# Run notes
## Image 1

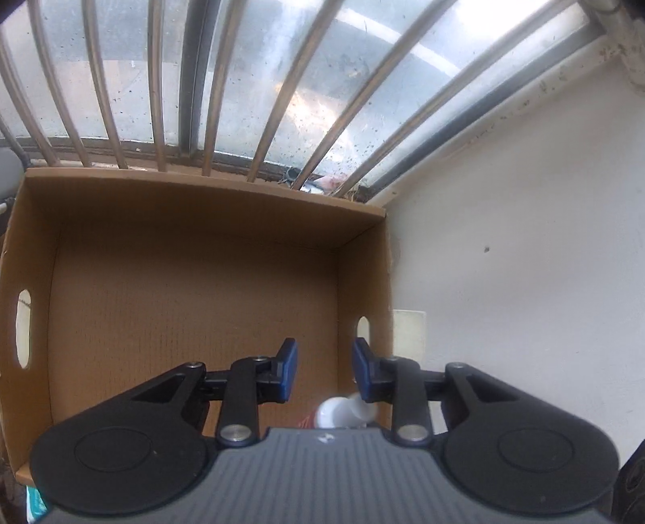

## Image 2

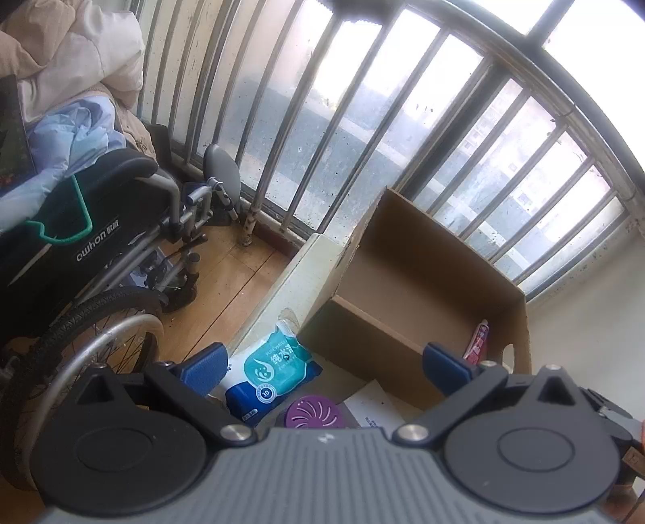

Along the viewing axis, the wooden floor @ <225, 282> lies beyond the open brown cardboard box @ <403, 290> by 43.0 cm.
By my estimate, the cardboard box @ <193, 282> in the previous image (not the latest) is 31.9 cm from the camera.
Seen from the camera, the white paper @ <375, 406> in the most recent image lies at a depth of 35.5 cm.
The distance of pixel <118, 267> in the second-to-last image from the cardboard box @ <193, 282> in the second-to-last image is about 9.6 cm.
